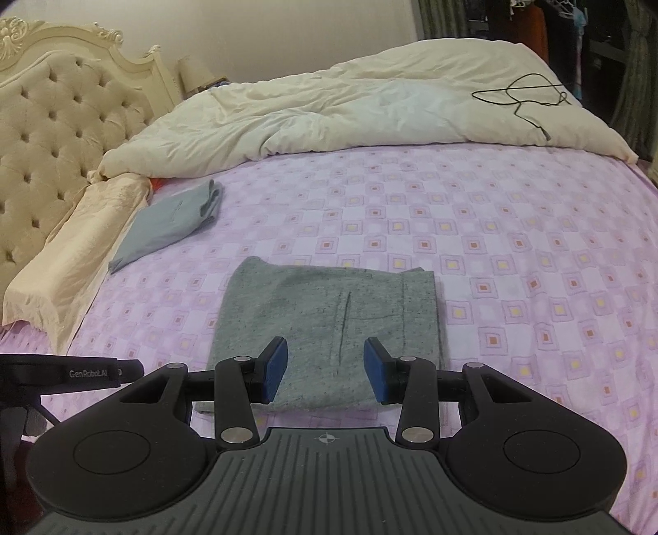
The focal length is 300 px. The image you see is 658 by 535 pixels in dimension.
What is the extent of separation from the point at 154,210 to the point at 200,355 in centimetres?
58.7

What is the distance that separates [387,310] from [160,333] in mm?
403

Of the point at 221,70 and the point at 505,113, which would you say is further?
the point at 221,70

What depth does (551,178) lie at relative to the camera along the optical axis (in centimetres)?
55.7

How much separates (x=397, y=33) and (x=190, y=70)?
1.435m

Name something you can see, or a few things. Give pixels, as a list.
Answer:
- tufted headboard [49, 136]

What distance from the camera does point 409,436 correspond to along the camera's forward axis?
0.058m

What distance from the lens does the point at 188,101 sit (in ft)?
4.014

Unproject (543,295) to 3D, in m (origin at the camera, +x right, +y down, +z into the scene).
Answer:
(0.331, 0.024, 0.385)

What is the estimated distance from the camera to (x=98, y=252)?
0.721 m

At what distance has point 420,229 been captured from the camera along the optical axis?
0.536 m

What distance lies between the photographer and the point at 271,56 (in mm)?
1794

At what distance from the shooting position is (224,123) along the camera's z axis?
1.044 metres

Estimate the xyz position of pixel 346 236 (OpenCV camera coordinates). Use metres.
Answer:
(0.038, -0.078, 0.565)

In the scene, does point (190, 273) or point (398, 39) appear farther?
point (398, 39)

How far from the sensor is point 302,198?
27.14 inches

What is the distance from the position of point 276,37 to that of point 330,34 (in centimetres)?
38.3
